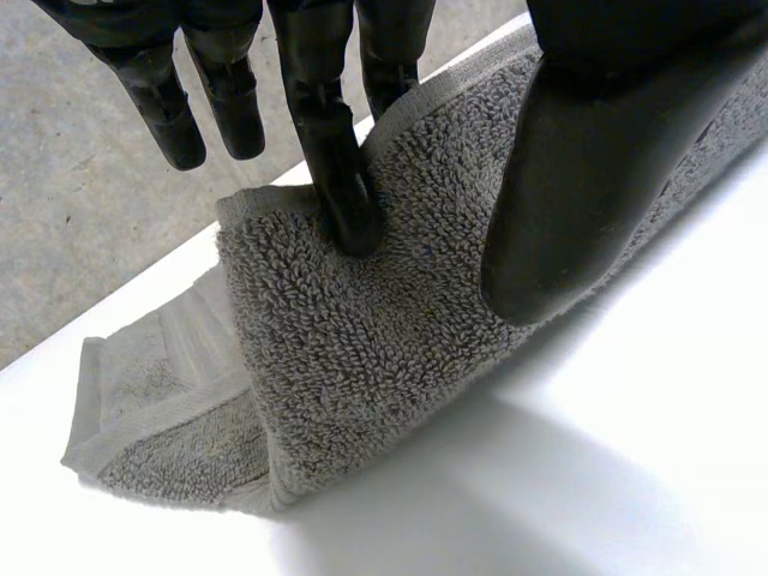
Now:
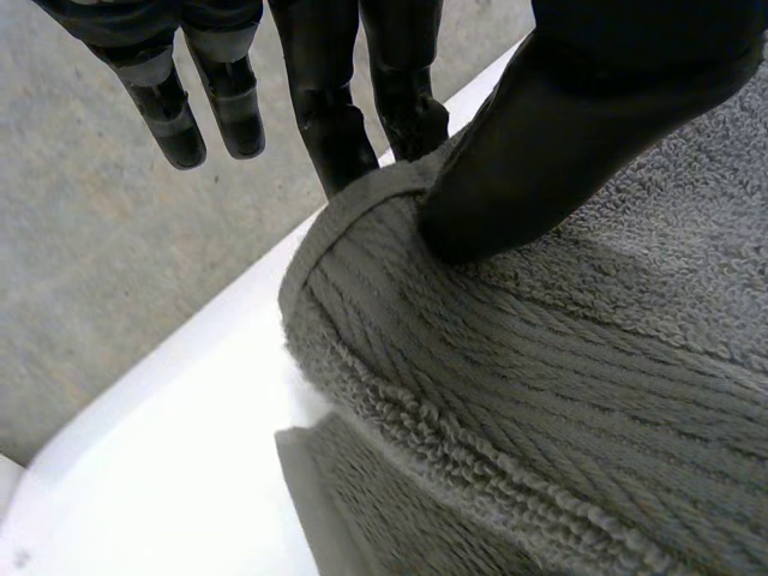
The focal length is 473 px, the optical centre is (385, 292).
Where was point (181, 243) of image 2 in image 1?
[27, 276]
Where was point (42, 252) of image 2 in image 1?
out of view
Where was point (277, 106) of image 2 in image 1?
[135, 156]
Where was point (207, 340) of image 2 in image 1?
[37, 369]
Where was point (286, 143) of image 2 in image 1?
[142, 189]
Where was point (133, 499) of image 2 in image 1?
out of view
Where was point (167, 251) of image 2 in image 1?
[10, 283]
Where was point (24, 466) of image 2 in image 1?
out of view
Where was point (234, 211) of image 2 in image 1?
[86, 249]
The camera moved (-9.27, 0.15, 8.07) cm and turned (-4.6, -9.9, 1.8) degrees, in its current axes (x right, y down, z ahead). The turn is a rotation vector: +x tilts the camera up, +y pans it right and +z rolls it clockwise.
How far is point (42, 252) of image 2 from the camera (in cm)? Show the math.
In image 1: out of view, so can't triangulate
Depth ≈ 47.4 cm
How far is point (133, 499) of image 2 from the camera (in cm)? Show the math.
In image 1: out of view, so can't triangulate
Depth ≈ 29.5 cm
